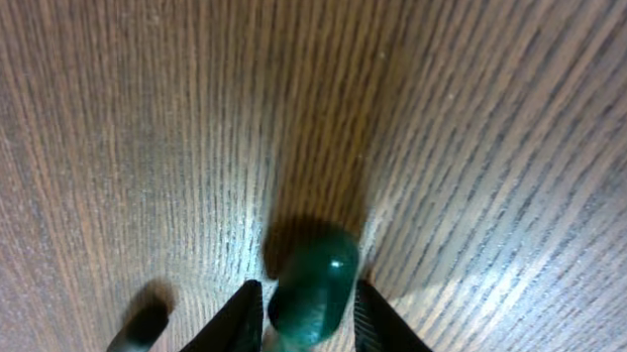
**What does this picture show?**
A glossy green object with a rounded end sits between dark gripper fingers above a brown, wood-grained surface, with a dark rounded tip visible at the lower left.

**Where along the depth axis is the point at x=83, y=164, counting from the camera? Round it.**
Close to 9 cm.

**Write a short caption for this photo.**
A gripper closes in on a shiny green object over a wood-grained surface.

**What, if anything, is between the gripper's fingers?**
A shiny, rounded green object is between the fingers.

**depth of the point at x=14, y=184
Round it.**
Estimated at 10 cm.

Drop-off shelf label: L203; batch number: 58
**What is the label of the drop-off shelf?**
The drop-off shelf label is L203.

